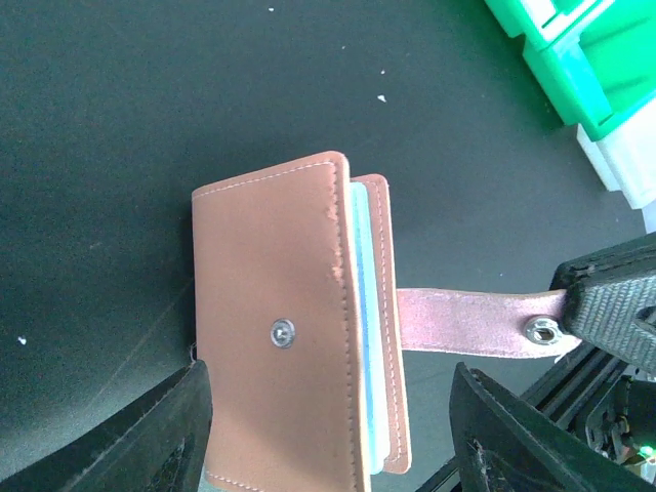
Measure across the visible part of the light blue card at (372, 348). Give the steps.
Physical size ≈ 8.9 cm
Endpoints: (361, 184), (381, 469)
Apparent size = √((381 − 361)² + (469 − 184)²) = 286 px
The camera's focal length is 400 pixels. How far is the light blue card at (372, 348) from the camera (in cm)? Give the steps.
Distance from the camera = focal length × physical size ÷ apparent size = 400 × 8.9 ÷ 286 = 12.4 cm
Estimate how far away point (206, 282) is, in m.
0.13
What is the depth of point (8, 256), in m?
0.12
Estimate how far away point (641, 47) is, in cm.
40.0
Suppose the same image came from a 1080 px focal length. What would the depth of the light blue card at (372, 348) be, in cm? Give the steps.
Distance from the camera = focal length × physical size ÷ apparent size = 1080 × 8.9 ÷ 286 = 33.6 cm
